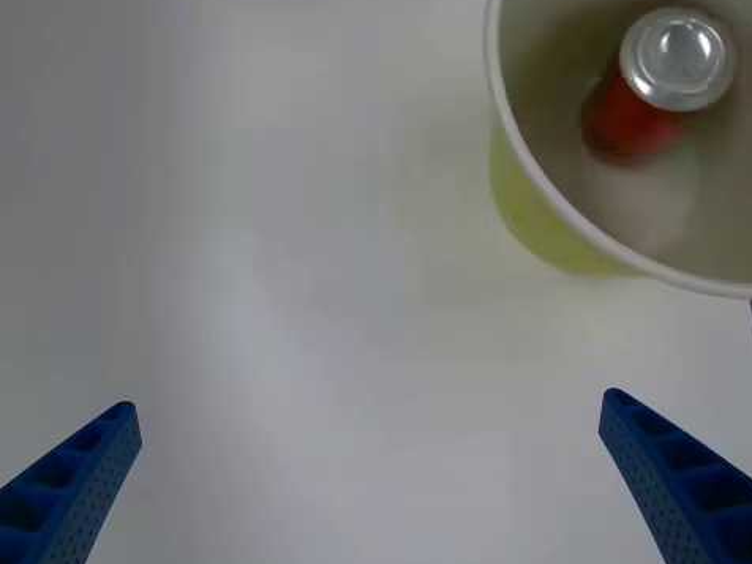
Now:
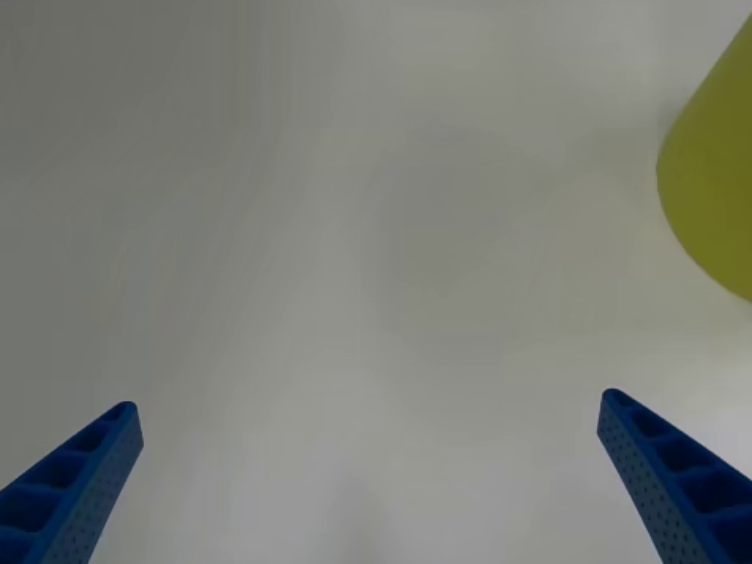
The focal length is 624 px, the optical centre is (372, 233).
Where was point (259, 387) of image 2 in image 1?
[183, 383]
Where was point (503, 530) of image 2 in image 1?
[358, 459]
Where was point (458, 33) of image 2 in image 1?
[311, 64]
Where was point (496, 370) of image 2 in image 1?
[350, 350]
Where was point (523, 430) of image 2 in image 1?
[371, 391]
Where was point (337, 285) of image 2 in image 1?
[229, 302]
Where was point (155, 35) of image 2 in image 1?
[69, 115]
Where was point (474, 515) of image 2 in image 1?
[338, 452]
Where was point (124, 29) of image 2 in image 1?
[44, 114]
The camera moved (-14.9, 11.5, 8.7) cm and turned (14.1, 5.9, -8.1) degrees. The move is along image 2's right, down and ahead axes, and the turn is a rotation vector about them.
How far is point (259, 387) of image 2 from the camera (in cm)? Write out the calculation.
In image 1: (183, 383)
Lens distortion: small
With the camera's turn undone = (183, 383) rotated by (-14.1, -5.9, 8.1) degrees = (54, 531)
Parallax in x = 54 - 259 = -205 px
Pixels from centre = 54 - 372 = -318 px
Depth = (focal length * move right - pixels from centre * move ahead) / parallax = (624 * (-14.9) - (-318) * 8.7) / (-205) = (-9297.6 - (-2766.6)) / (-205) = -6531 / (-205) = 31.9 cm
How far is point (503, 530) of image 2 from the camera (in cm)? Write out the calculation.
In image 1: (358, 459)
Lens distortion: small
With the camera's turn undone = (358, 459) rotated by (-14.1, -5.9, 8.1) degrees = (238, 647)
Parallax in x = 238 - 503 = -265 px
Pixels from centre = 238 - 372 = -134 px
Depth = (focal length * move right - pixels from centre * move ahead) / parallax = (624 * (-14.9) - (-134) * 8.7) / (-265) = (-9297.6 - (-1165.8)) / (-265) = -8131.8 / (-265) = 30.7 cm
